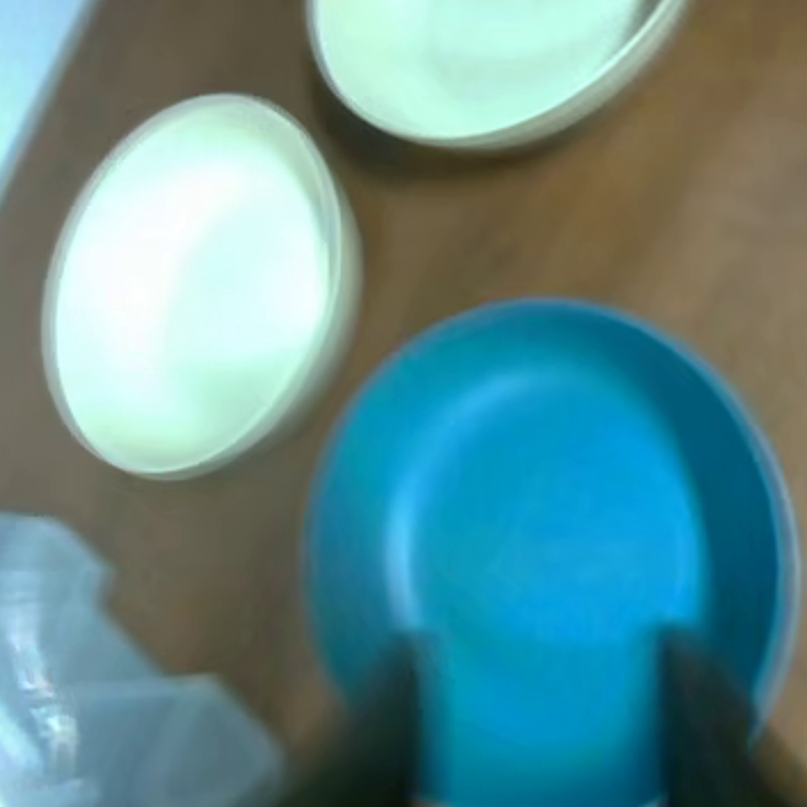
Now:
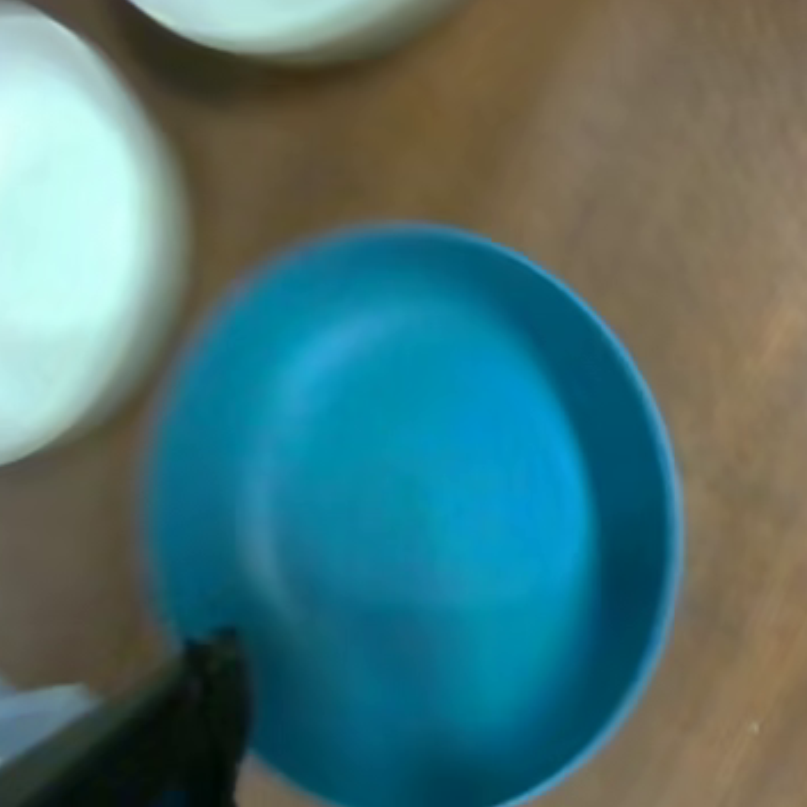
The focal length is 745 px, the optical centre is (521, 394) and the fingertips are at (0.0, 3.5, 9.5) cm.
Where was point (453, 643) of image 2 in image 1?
[568, 673]
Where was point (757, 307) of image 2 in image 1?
out of view
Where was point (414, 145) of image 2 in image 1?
[568, 227]
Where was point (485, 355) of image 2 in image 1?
[616, 422]
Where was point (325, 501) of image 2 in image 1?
[458, 541]
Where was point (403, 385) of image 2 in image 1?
[539, 443]
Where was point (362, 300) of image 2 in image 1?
[509, 367]
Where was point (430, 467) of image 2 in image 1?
[556, 519]
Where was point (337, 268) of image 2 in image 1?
[496, 334]
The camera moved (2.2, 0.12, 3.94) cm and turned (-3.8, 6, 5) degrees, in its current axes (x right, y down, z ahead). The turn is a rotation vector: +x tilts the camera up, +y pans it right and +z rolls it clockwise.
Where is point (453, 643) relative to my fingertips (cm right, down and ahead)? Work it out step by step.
Same point in image 1: (568, 673)
Lens distortion: small
Corrected for the turn = (568, 673) rotated by (3.8, -6, -5) degrees = (511, 616)
Parallax in x = 511 - 453 = 58 px
Pixels from centre = 511 - 521 = -10 px
Depth = (focal length * move right - pixels from centre * move ahead) / parallax = (745 * 2.2 - (-10) * 3.94) / 58 = (1639 - (-39.4)) / 58 = 1678.4 / 58 = 28.9 cm
Right of the camera = (x - centre x) * depth / focal length = (453 - 521) * 28.9 / 745 = -2.6 cm
Down from the camera = (y - centre y) * depth / focal length = (643 - 394) * 28.9 / 745 = 9.7 cm
From the fingertips = (right, down, depth) - fingertips = (-2.6, 9.7, 28.9) - (0.0, 3.5, 9.5) = (-2.6, 6.2, 19.4) cm
Between the fingers? no
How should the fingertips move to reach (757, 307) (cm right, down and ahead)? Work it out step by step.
Same point in image 1: out of view, so can't triangulate
Estimated depth: about 26.5 cm
Right of the camera = (x - centre x) * depth / focal length = (757 - 521) * 26.5 / 745 = 8.4 cm
Down from the camera = (y - centre y) * depth / focal length = (307 - 394) * 26.5 / 745 = -3.1 cm
From the fingertips = (right, down, depth) - fingertips = (8.4, -3.1, 26.5) - (0.0, 3.5, 9.5) = (8.4, -6.6, 17.0) cm
Between the fingers? no
